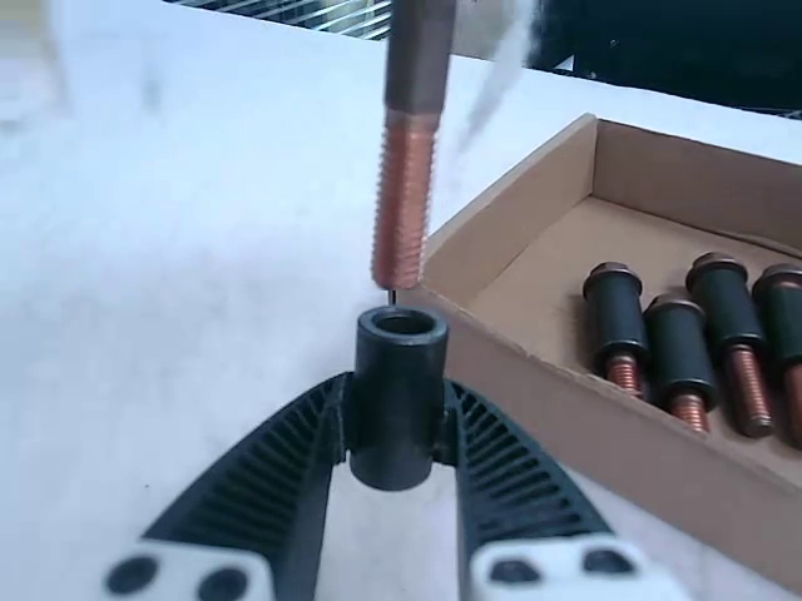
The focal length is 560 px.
Determine the length of the sleeve.
=> About 4.1 centimetres
Width of the sleeve please.
=> About 2.1 centimetres
What depth would a depth sensor at the camera report for the sleeve?
=> About 12.1 centimetres
